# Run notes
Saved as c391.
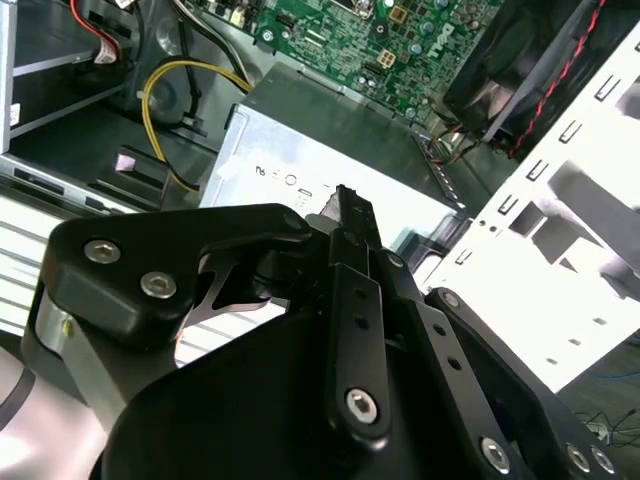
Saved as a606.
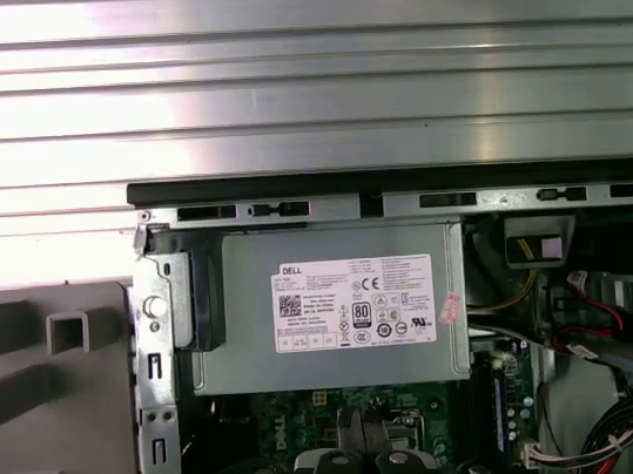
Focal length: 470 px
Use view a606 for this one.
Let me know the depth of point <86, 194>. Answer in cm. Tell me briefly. 38.7 cm or so.
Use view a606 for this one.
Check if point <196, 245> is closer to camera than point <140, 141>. yes
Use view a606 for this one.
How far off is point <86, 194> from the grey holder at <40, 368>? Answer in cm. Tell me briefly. About 14.3 cm, straight-line.
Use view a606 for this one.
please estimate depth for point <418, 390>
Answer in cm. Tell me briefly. Roughly 36.0 cm from the viewpoint.
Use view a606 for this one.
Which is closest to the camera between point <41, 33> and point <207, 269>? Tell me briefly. Should be point <207, 269>.
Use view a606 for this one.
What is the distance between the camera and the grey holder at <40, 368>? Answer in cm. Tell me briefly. About 36.5 cm.
